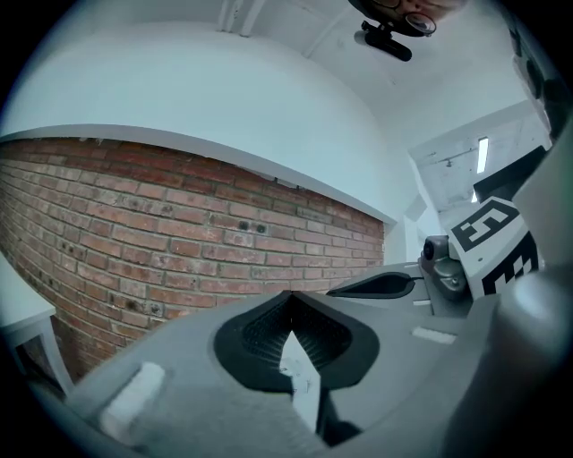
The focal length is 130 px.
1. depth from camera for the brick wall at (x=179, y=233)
38.5cm
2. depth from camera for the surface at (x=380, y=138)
108.6cm
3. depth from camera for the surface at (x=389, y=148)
107.7cm
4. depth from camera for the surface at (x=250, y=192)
52.6cm
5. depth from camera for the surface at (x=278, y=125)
46.9cm
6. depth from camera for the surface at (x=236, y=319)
6.3cm
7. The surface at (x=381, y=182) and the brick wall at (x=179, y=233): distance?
119.4cm
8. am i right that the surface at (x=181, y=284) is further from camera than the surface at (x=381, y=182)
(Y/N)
N
